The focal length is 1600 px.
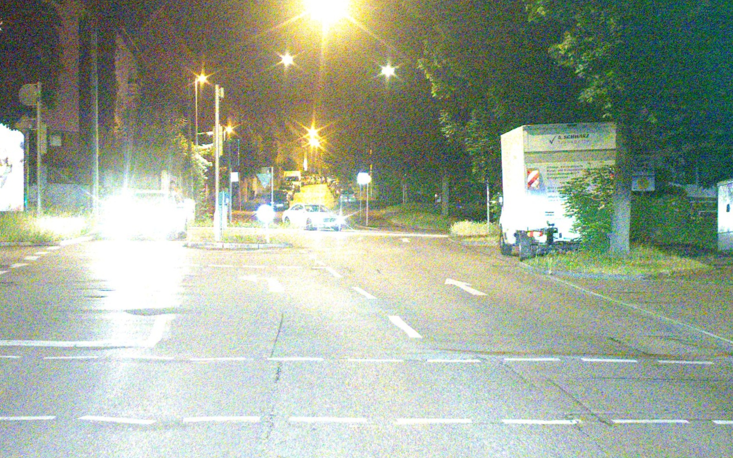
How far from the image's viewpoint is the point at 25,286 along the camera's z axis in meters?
24.2

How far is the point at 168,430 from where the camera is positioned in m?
10.2

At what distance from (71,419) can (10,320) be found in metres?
8.20

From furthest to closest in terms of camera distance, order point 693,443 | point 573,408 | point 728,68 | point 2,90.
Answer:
1. point 2,90
2. point 728,68
3. point 573,408
4. point 693,443

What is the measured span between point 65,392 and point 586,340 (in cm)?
677

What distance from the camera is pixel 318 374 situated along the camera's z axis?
13.4 meters

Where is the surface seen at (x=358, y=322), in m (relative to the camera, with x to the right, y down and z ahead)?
(-0.10, 1.11, 19.02)

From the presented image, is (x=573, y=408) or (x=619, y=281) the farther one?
(x=619, y=281)

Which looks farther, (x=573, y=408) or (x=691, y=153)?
(x=691, y=153)

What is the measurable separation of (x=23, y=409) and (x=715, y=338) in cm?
886

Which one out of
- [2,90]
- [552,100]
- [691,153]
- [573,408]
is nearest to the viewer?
[573,408]

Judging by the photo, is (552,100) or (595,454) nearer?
(595,454)

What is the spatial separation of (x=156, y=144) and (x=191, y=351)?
62.1 m

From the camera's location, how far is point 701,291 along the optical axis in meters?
24.7

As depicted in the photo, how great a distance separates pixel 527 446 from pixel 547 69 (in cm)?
3671

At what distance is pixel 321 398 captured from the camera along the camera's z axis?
11.9 metres

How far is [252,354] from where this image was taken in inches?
587

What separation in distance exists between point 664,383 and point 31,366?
536 centimetres

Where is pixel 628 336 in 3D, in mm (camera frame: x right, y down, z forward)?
(2887, 1178, 17683)

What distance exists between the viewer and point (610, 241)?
3234cm

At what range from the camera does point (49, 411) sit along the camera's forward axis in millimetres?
10979

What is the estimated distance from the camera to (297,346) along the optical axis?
15822 millimetres

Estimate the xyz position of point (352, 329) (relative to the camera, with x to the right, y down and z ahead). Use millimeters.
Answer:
(-151, 1124, 18015)
